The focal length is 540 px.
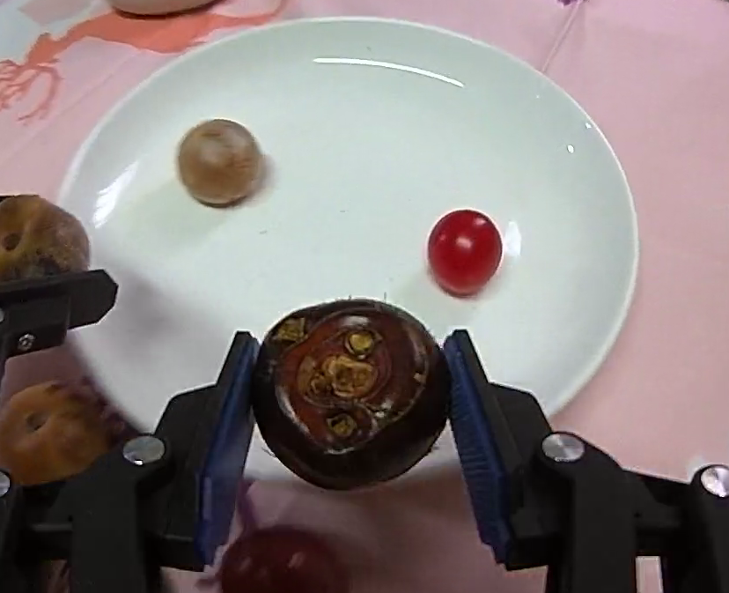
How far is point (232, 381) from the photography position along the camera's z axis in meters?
0.10

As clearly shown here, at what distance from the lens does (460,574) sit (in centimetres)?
17.2

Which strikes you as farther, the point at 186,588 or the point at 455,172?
the point at 455,172

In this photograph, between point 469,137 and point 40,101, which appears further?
point 40,101

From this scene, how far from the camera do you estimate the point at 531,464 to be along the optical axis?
8.0 cm

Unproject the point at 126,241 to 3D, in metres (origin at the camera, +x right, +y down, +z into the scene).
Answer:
(-0.110, -0.023, 0.234)

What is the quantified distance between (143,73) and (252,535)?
0.28 metres

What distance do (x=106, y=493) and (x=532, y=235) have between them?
21.1cm

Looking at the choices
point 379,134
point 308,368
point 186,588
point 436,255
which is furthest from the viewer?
point 379,134

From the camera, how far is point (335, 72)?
28.7cm

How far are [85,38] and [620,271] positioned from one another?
38.6cm

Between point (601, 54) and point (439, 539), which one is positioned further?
point (601, 54)

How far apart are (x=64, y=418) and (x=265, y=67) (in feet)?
0.71

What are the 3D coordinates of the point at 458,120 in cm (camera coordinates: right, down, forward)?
(5.0, -9.2, 27.1)

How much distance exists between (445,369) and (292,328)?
3.3 cm

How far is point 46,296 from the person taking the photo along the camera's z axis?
0.13 m

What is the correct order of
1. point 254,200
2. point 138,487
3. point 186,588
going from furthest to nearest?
point 254,200
point 186,588
point 138,487

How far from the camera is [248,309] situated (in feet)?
0.72

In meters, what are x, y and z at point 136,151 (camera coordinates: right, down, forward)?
(-0.118, -0.071, 0.253)

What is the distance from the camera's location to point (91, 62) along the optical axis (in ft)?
1.04

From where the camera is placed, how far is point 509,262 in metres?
0.23

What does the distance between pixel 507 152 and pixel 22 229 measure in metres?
0.22

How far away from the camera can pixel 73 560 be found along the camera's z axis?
5.5 cm
